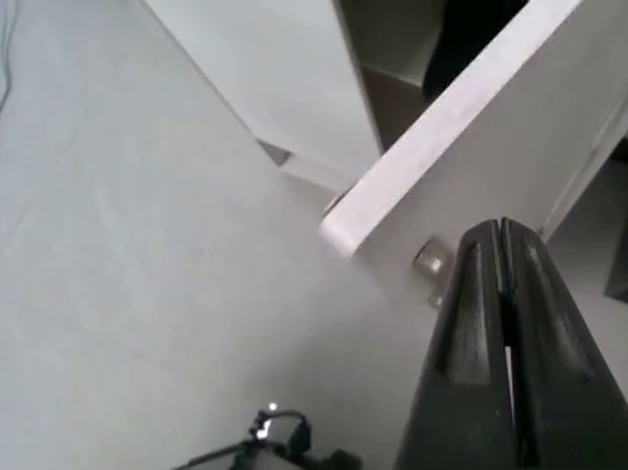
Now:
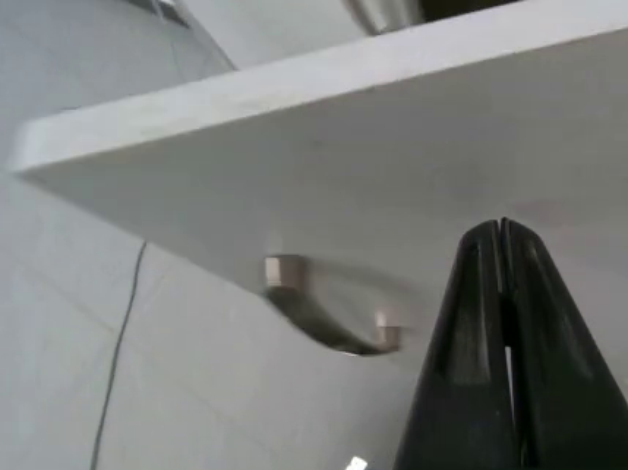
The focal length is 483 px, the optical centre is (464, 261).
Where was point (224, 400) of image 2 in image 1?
[121, 332]
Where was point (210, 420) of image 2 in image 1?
[108, 355]
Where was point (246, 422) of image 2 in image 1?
[150, 349]
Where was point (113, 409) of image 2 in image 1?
out of view
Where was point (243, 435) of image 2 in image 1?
[149, 362]
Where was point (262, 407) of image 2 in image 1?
[165, 333]
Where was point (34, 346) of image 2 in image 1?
out of view
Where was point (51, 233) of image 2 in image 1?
out of view
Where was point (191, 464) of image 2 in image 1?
[94, 400]
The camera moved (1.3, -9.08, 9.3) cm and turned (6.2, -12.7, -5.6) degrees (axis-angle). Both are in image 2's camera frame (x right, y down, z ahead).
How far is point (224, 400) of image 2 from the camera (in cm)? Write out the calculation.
Match in image 1: (121, 332)
Lens distortion: small
Without the rotation = (121, 332) rotated by (-6.2, 12.7, 5.6) degrees = (251, 349)
Shift in y = 349 − 400 = -51 px
Pixels from centre = 349 − 261 = 88 px
Depth = (focal length × move down − pixels from centre × move ahead) / shift = (483 × (-9.08) − 88 × 9.3) / (-51) = (-4385.64 − 818.4) / (-51) = -5204.04 / (-51) = 102.0 cm
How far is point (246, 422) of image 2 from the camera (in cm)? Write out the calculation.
Match in image 1: (150, 349)
Lens distortion: small
Without the rotation = (150, 349) rotated by (-6.2, 12.7, 5.6) degrees = (272, 368)
Shift in y = 368 − 422 = -54 px
Pixels from centre = 368 − 261 = 107 px
Depth = (focal length × move down − pixels from centre × move ahead) / shift = (483 × (-9.08) − 107 × 9.3) / (-54) = (-4385.64 − 995.1) / (-54) = -5380.74 / (-54) = 99.6 cm
